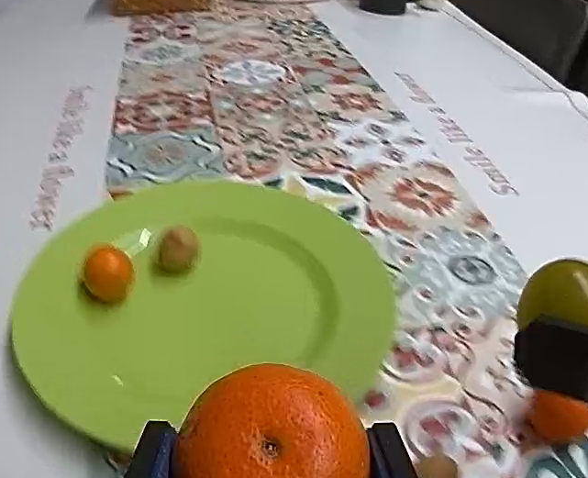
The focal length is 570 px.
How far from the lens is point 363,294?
1.062 ft

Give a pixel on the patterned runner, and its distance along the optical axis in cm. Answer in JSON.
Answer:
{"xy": [276, 112], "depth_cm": 55.1}

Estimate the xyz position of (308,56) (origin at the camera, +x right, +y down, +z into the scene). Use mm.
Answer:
(20, -232, 692)

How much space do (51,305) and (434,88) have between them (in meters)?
0.50

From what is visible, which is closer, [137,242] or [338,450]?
[338,450]

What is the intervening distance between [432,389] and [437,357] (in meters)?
0.02

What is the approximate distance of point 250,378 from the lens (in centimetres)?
10.7

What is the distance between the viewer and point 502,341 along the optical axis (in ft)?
1.06

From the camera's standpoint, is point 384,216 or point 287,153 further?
point 287,153

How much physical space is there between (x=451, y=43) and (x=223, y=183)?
557 mm

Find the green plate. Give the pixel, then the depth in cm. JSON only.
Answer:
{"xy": [330, 313], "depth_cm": 32.1}

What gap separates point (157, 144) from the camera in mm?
489

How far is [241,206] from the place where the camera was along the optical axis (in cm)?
38.7

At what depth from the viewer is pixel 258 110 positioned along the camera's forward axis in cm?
55.3

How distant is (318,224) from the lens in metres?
0.37

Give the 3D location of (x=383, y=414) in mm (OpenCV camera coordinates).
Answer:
(47, 89, 277)

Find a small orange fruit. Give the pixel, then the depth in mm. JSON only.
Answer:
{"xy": [106, 272], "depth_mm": 309}

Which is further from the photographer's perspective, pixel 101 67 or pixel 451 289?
pixel 101 67

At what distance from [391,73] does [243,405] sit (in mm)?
622

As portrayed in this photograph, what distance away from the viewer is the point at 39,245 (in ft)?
1.22
